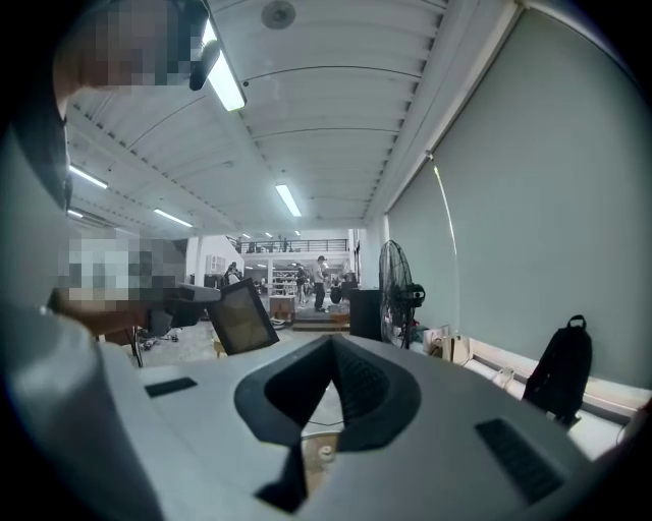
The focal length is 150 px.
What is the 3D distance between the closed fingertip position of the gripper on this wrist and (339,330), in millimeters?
3555

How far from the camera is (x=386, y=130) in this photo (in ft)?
4.982

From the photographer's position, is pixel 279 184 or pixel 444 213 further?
pixel 279 184

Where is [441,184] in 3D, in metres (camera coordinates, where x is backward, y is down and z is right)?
(-1.342, -0.798, 1.170)

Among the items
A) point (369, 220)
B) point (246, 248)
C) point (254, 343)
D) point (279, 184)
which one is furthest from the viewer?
point (246, 248)

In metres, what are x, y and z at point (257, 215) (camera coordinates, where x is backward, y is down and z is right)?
(-3.648, -1.134, -1.950)

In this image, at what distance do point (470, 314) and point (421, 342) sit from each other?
0.745m

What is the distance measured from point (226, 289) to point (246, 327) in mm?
90

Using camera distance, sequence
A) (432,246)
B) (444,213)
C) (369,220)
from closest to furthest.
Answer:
(444,213) → (432,246) → (369,220)

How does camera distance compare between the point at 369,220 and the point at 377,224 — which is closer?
the point at 377,224

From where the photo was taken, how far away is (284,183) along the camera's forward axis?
209.1cm

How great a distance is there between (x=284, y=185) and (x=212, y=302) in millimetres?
2239

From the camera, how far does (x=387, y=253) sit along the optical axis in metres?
1.084

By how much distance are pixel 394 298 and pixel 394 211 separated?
2.200 meters

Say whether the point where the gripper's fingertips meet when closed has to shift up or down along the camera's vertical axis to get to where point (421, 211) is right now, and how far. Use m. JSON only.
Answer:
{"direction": "up", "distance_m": 0.687}

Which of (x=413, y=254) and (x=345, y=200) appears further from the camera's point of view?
(x=345, y=200)

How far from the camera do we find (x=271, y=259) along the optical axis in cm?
503.5

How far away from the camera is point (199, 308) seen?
0.785 feet

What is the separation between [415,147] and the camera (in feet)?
4.786

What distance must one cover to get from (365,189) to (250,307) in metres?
3.098

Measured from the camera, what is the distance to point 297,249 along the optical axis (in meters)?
5.116

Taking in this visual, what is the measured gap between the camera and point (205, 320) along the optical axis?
314.3cm

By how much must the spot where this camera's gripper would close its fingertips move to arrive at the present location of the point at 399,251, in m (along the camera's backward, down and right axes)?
(-0.670, -0.091, 0.366)

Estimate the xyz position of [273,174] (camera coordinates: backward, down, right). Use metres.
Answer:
(-2.281, -1.418, -0.988)

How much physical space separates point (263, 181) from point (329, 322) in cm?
331.5

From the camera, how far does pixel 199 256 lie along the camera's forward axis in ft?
12.819

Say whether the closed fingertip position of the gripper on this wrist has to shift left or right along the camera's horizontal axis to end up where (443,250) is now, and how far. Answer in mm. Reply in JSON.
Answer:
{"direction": "right", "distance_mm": 1184}
